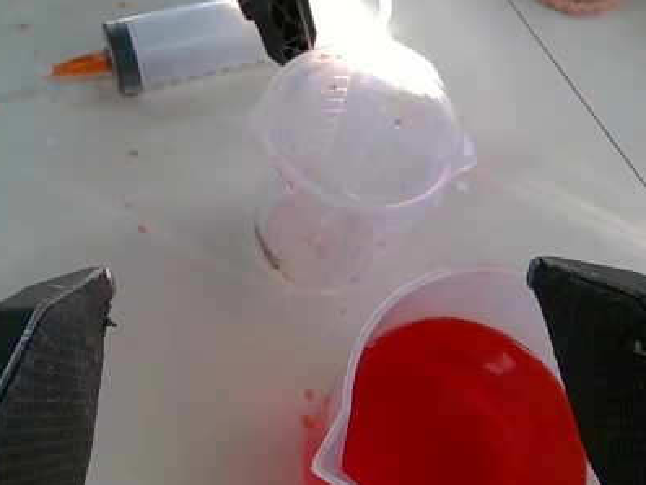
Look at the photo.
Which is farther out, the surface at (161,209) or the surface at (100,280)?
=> The surface at (161,209).
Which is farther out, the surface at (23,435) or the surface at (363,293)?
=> The surface at (363,293).
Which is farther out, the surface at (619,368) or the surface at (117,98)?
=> The surface at (117,98).
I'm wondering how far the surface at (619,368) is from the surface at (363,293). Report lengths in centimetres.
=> 22.9 centimetres.
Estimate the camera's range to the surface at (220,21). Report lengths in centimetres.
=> 35.1 centimetres.
